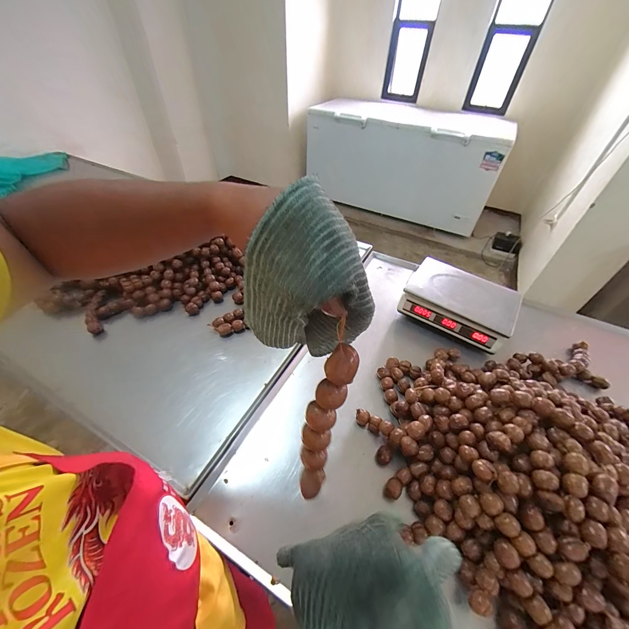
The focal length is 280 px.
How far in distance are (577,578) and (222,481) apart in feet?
2.068

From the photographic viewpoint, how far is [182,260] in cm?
100.2

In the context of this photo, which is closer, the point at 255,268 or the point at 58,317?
the point at 255,268

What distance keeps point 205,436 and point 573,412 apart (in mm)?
796

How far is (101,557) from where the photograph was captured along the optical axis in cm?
24.9

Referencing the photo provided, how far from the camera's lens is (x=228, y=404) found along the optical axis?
0.722 meters

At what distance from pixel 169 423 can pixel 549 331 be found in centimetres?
120.3

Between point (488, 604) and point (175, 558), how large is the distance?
495mm

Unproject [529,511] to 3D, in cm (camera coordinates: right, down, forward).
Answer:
(36.7, 33.5, 48.1)

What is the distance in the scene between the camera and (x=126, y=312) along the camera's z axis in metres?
0.919

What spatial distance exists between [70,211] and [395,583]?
0.460 metres

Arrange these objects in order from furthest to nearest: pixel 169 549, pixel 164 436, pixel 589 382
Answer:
pixel 589 382 > pixel 164 436 > pixel 169 549

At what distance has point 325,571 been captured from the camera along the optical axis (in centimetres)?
27.2

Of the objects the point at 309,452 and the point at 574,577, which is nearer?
the point at 309,452

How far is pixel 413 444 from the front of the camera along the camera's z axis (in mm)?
604

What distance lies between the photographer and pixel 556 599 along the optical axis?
1.491 ft

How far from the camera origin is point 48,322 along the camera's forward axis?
2.944 feet

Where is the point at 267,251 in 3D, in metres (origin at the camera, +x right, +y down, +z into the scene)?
(-0.043, -0.059, 0.260)

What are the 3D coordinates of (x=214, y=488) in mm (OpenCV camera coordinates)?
(-213, 369, 599)

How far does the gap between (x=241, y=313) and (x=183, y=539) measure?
0.624 m

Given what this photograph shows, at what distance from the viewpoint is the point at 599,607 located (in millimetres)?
442

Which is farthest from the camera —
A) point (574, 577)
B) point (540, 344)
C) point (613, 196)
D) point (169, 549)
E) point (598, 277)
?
point (598, 277)

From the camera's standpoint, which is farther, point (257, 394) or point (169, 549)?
point (257, 394)
